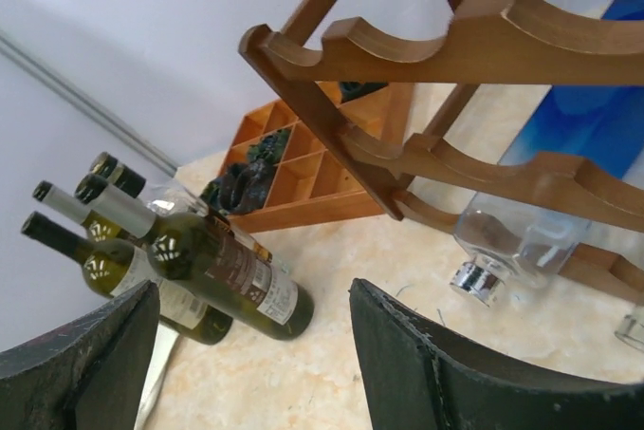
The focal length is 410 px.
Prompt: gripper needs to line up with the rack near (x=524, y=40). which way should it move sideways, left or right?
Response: right

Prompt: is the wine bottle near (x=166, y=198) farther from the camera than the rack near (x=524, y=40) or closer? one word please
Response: farther

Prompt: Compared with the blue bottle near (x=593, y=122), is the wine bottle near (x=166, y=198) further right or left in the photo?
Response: left

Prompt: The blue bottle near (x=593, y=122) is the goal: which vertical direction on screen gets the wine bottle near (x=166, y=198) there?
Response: up

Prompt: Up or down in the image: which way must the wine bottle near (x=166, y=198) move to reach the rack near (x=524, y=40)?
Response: up

